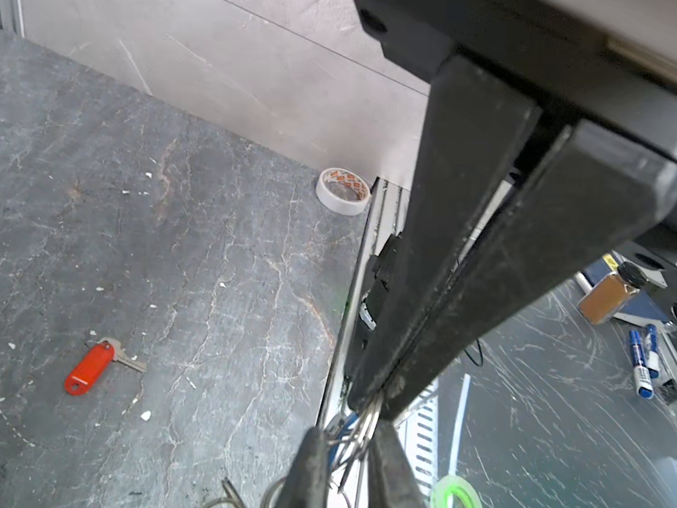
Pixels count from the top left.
I'm trying to tell which is farther from the camera, the side wall at [207, 55] or pixel [63, 477].
=> Between the side wall at [207, 55] and pixel [63, 477], the greater distance from the camera belongs to the side wall at [207, 55].
I'm trying to tell which is farther from the camera, pixel [85, 465] or pixel [382, 452].
=> Between pixel [85, 465] and pixel [382, 452], the greater distance from the camera belongs to pixel [85, 465].
I'm trying to tell which is farther from the camera, pixel [208, 67] or the red-tag key at [89, 366].
=> Between pixel [208, 67] and the red-tag key at [89, 366], the greater distance from the camera belongs to pixel [208, 67].
I'm trying to tell which is farther from the camera, pixel [227, 269] or pixel [471, 499].
=> Between pixel [227, 269] and pixel [471, 499], the greater distance from the camera belongs to pixel [227, 269].
Distance from the red-tag key at [89, 366] to the side wall at [207, 55]?
=> Between the side wall at [207, 55] and the red-tag key at [89, 366], the distance is 53.7cm.
